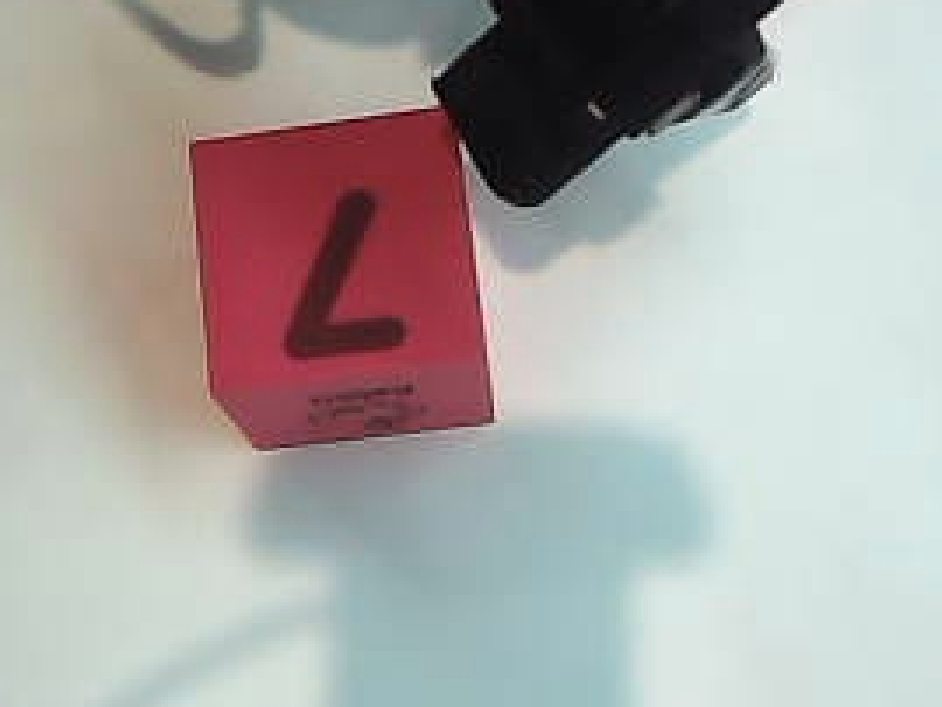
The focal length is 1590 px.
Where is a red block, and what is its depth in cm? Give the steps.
Position in the image: (334, 225)
Edge pixels: (203, 298), (474, 264)
Size in the image = √((474 − 203)² + (298 − 264)²) = 273 px
Actual size ≈ 5.0 cm
Distance = focal length × actual size ÷ size in the image = 1590 × 5.0 ÷ 273 = 29.1 cm
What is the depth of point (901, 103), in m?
0.337
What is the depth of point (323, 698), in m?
0.321
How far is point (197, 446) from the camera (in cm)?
33.7
